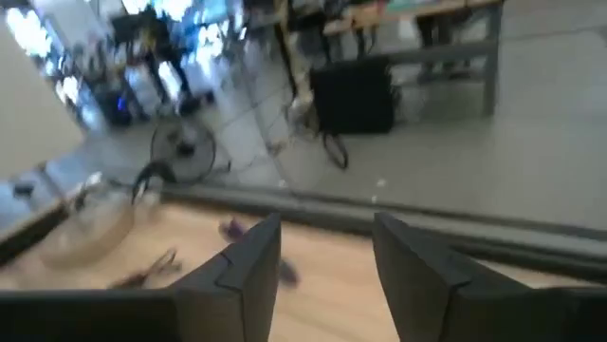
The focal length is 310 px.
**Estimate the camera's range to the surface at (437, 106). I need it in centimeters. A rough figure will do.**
274 cm.

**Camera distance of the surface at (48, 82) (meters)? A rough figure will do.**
0.45 m.

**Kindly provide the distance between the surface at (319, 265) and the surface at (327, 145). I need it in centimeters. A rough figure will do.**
205 cm.

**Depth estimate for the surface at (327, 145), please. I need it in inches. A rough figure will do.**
95 in.

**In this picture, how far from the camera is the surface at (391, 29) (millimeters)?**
3402 mm.

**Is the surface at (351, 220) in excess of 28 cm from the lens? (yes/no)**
Yes.

